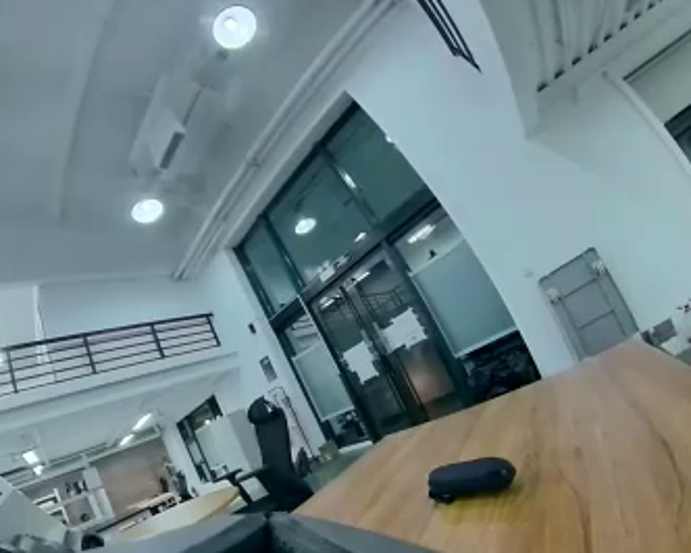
How far do you reckon pixel (234, 169) is from the case at pixel (471, 479)? (in m) Number only. 5.15
Is pixel (381, 127) farther from the camera than the case at pixel (471, 479)? Write 1 for yes and 0 for no. 1
Quick one: depth of pixel (98, 98)? (in m) Number only. 3.13
